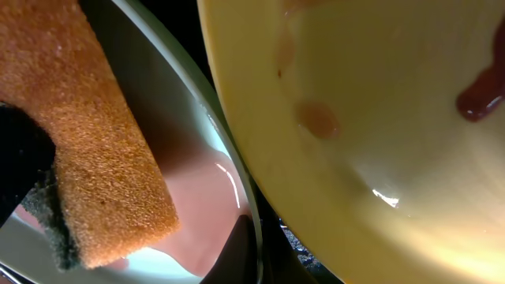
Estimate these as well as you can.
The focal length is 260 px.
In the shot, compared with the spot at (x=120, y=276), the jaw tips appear higher.
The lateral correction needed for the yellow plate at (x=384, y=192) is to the right.
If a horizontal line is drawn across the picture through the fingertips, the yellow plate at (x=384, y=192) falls above it.
